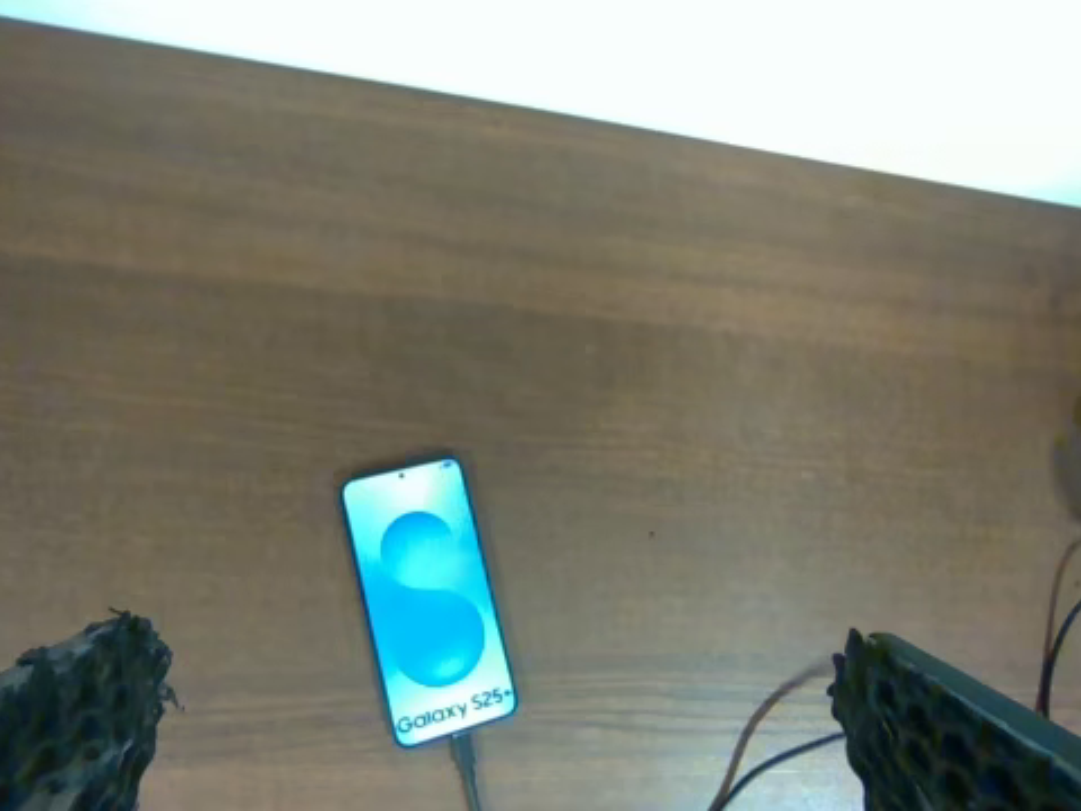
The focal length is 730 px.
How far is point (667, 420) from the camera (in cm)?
50.5
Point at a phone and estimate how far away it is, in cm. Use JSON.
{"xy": [435, 631], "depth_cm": 43.3}
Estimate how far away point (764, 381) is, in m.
0.529
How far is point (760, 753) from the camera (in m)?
0.478
